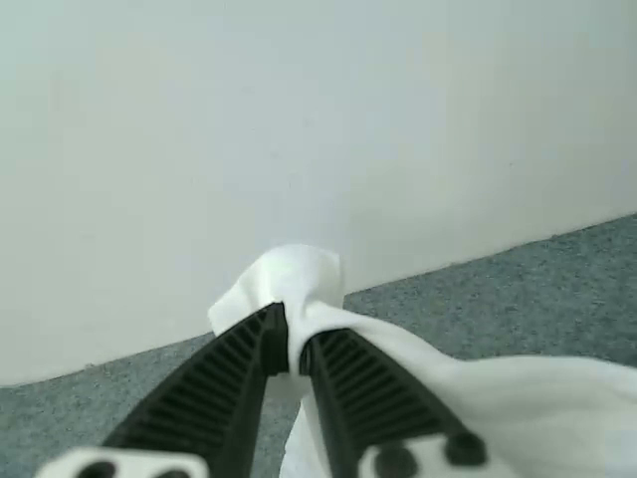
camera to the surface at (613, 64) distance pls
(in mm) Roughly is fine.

499

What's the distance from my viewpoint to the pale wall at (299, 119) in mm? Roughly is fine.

468

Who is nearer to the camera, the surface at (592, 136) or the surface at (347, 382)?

surface at (347, 382)

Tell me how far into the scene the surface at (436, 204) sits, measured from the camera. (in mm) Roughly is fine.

558

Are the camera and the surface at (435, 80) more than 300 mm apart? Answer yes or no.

Yes.

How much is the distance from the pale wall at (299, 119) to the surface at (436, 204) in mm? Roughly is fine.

206

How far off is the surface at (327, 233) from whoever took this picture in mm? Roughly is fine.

551

